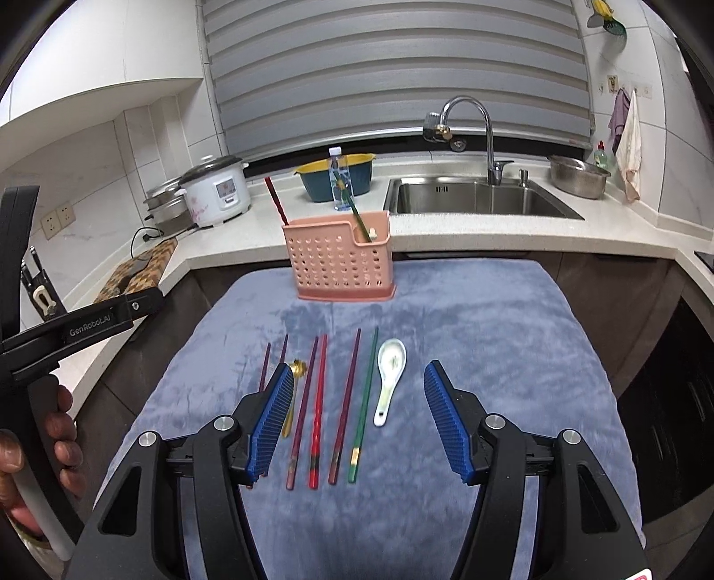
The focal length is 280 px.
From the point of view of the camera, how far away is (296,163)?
1132mm

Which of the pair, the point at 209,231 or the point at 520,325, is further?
the point at 209,231

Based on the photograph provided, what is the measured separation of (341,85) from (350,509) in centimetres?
123.8

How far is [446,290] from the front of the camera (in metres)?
0.468

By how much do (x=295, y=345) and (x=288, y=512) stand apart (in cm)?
25.5

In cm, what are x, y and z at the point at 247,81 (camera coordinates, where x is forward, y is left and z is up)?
(85.4, 48.7, 95.7)

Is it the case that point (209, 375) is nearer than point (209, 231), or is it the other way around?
point (209, 375)

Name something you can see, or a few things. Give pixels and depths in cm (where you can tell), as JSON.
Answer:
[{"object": "sink", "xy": [477, 196], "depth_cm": 93.4}, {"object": "white ceramic spoon", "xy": [390, 379], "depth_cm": 33.4}, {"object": "green chopstick", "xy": [359, 219], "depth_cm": 47.5}, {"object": "red chopstick", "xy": [277, 200]}]

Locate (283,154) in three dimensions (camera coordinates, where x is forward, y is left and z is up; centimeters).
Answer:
(110.7, 34.5, 66.7)

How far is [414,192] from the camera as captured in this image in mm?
977

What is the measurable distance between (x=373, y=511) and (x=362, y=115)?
1.186 m

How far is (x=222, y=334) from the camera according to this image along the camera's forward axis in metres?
0.474

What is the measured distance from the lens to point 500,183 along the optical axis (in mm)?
871

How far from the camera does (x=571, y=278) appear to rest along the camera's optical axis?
0.561m

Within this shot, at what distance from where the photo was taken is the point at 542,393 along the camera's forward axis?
0.266m

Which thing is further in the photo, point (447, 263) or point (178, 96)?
point (178, 96)

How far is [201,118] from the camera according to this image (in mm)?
934

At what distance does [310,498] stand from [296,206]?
0.838 metres
